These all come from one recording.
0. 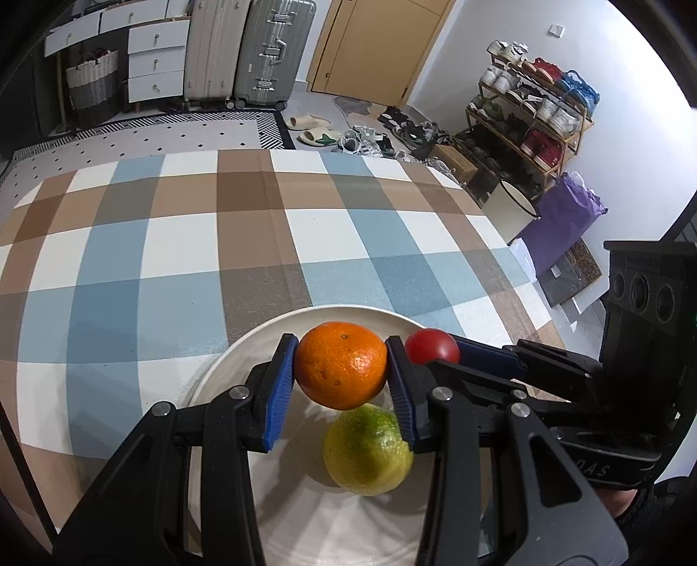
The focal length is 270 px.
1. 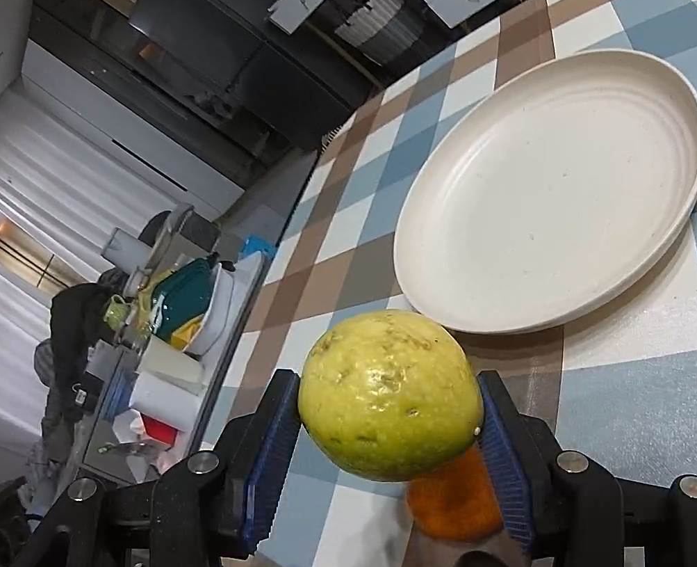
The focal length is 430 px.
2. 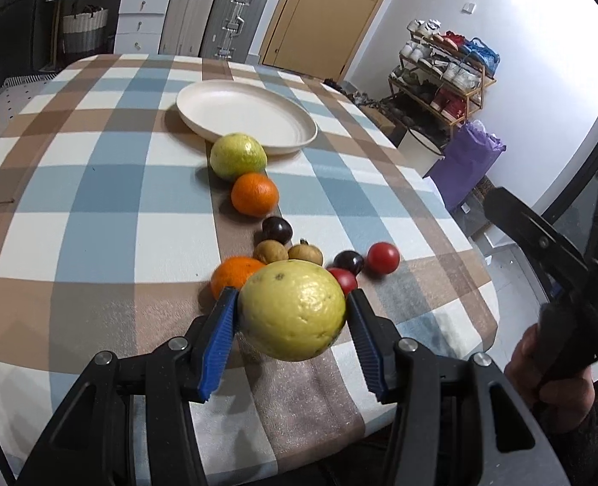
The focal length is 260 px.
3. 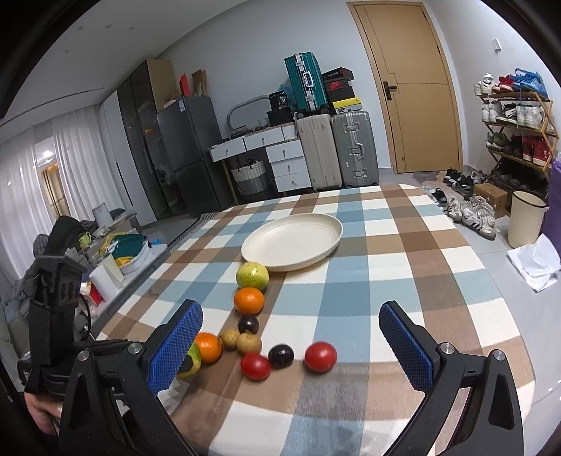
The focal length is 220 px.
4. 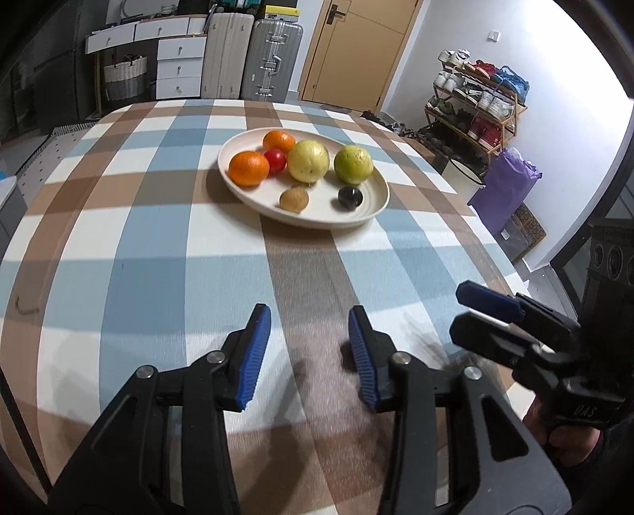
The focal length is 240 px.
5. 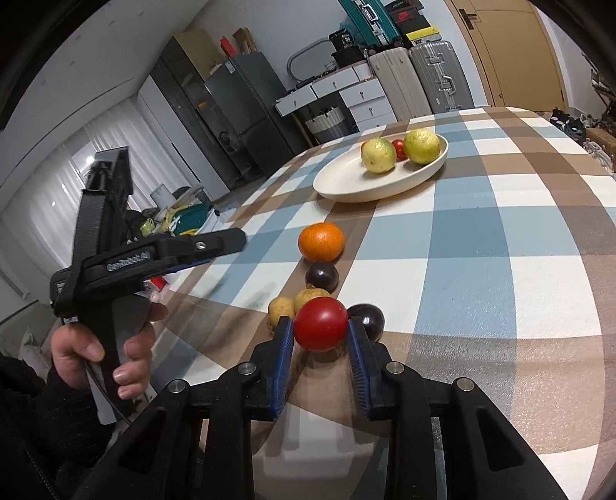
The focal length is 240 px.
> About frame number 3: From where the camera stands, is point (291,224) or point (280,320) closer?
point (280,320)
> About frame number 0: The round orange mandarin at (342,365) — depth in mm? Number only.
97
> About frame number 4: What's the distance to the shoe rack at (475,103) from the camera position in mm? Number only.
1041
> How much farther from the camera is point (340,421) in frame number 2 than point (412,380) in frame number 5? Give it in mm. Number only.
77
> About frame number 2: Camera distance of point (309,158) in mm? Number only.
335
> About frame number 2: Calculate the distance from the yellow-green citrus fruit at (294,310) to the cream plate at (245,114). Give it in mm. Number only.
331
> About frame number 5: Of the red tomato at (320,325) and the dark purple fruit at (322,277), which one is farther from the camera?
dark purple fruit
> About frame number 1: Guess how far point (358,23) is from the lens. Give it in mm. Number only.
1691
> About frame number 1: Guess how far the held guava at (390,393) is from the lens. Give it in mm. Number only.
97
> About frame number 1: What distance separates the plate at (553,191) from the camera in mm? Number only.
214
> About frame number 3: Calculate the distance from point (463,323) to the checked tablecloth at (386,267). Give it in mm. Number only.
150
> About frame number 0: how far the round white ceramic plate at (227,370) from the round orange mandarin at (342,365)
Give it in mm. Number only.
70
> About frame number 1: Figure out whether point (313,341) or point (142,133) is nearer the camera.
point (313,341)
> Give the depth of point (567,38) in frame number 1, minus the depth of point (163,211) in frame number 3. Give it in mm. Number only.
-2516
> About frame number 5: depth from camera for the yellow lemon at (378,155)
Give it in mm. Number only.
272
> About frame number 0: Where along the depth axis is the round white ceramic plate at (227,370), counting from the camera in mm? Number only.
127
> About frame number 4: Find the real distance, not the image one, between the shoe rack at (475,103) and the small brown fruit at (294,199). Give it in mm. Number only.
1565
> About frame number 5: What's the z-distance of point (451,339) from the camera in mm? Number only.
117
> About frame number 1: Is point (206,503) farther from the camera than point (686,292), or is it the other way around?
point (686,292)
